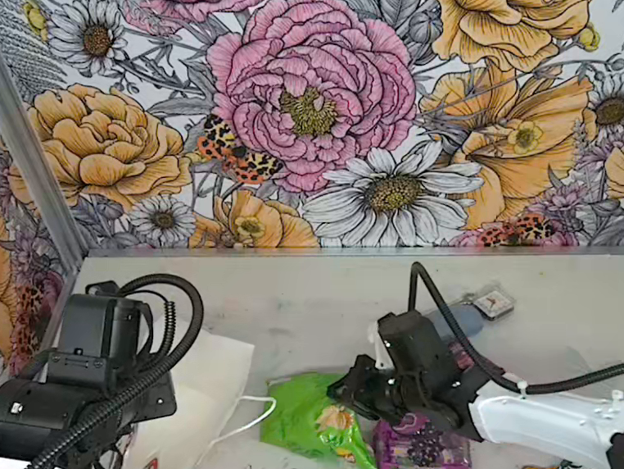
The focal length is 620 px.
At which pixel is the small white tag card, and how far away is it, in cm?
(492, 304), 112.5 cm
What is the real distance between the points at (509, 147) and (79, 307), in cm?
82.1
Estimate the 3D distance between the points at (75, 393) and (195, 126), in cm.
69.4
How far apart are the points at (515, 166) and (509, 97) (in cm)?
13.8
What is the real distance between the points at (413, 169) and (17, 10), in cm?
66.3
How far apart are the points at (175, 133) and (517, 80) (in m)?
0.573
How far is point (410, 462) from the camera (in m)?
0.885
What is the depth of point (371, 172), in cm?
112.7
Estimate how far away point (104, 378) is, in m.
0.508
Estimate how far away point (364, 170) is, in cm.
112.5
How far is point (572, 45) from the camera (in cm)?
95.7
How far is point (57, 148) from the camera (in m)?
1.078
